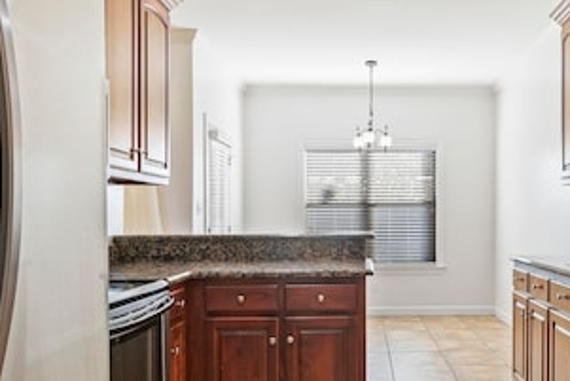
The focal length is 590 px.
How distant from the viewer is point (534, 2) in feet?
12.7

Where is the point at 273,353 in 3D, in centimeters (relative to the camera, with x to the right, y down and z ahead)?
(-5, 83, 298)

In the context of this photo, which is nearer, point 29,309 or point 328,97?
point 29,309

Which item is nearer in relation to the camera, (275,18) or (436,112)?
(275,18)

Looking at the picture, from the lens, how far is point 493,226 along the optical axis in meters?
6.56

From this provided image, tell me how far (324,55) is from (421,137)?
1.80 metres

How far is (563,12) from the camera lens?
360 centimetres

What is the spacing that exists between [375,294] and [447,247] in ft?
3.30

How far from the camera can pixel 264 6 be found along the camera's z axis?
4229 millimetres

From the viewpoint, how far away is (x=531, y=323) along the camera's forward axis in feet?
10.5

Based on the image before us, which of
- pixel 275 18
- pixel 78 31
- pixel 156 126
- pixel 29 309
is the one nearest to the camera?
pixel 29 309

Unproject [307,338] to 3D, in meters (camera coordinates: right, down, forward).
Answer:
(0.13, 0.75, 2.97)

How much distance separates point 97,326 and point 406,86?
229 inches

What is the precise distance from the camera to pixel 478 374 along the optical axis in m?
4.17

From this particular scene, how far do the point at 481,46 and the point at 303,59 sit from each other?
1674 millimetres

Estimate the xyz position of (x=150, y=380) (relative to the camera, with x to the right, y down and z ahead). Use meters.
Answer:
(-0.54, 0.78, 2.50)

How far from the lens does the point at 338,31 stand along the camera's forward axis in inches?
186

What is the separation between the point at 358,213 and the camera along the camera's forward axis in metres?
6.83

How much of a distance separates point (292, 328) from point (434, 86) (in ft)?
14.6

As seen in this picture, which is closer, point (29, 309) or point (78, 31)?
point (29, 309)

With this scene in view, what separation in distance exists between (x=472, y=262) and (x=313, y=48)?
122 inches

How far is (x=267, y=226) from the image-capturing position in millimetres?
6915

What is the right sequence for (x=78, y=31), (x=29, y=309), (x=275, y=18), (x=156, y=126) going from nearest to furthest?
(x=29, y=309) < (x=78, y=31) < (x=156, y=126) < (x=275, y=18)
